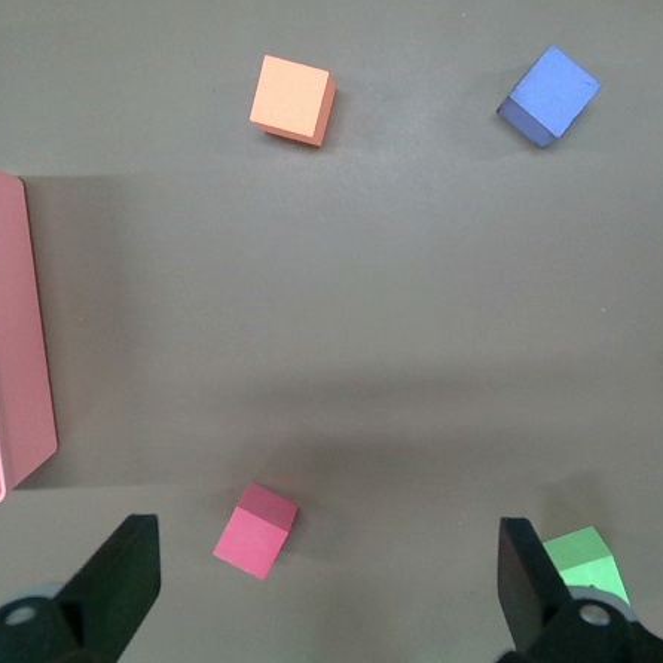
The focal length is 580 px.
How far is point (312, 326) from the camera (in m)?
0.599
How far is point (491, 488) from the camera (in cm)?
61.6
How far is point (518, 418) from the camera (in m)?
0.605
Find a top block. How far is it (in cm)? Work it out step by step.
Pixel: (552, 94)
Edges: (523, 76), (574, 118)
Apparent span = √((574 - 523)² + (118 - 76)²) = 66 px
True span ≈ 5.7 cm
Depth = focal length × true span / apparent span = 580 × 5.7 / 66 = 50.1 cm
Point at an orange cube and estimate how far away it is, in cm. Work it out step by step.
Pixel: (295, 91)
Edges: (283, 135), (302, 64)
Apparent span = √((302 - 283)² + (135 - 64)²) = 73 px
True span ≈ 6.4 cm
Depth = focal length × true span / apparent span = 580 × 6.4 / 73 = 50.8 cm
